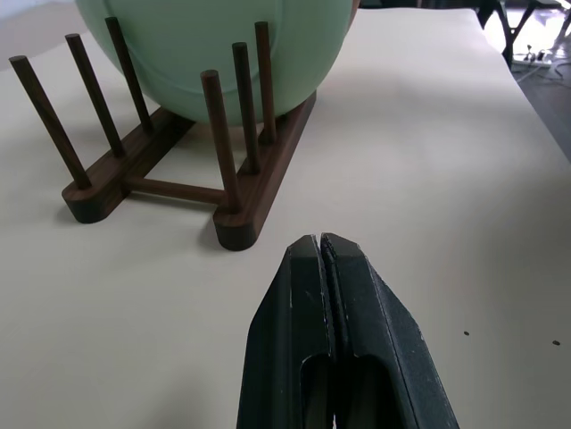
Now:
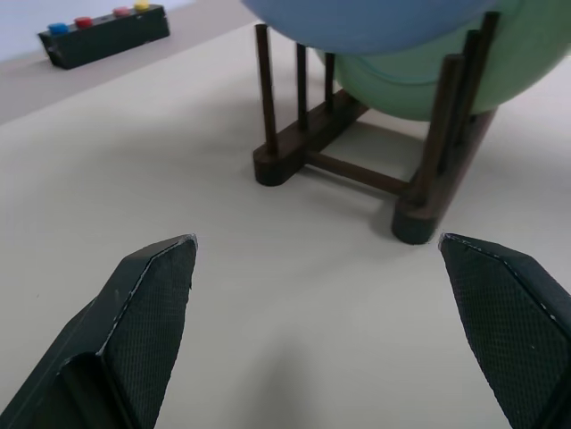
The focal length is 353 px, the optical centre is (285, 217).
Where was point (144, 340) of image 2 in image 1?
on the gripper
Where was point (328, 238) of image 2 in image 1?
[156, 265]
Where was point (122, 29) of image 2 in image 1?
out of view
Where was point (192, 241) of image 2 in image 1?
on the gripper
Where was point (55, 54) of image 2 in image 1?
out of view
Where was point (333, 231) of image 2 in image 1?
[161, 257]
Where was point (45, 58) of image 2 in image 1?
out of view
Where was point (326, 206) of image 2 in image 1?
[154, 230]
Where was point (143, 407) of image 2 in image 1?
on the gripper
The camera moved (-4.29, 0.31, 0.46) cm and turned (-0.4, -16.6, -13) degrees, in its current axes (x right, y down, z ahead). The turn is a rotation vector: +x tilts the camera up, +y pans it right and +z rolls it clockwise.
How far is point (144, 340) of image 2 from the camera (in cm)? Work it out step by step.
In image 1: it moves with the camera, so can't triangulate
Depth by eye ≈ 6.8 cm
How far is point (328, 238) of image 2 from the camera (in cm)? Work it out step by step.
In image 1: (156, 265)
Lens distortion: small
Corrected for the turn = (156, 265) rotated by (0.4, 16.6, 13) degrees = (256, 242)
Parallax in x = 256 - 328 = -72 px
Pixels from centre = 256 - 285 = -29 px
Depth = (focal length * move right - pixels from centre * move ahead) / parallax = (353 * (-4.29) - (-29) * 0.46) / (-72) = (-1514.37 - (-13.34)) / (-72) = -1501.03 / (-72) = 20.8 cm
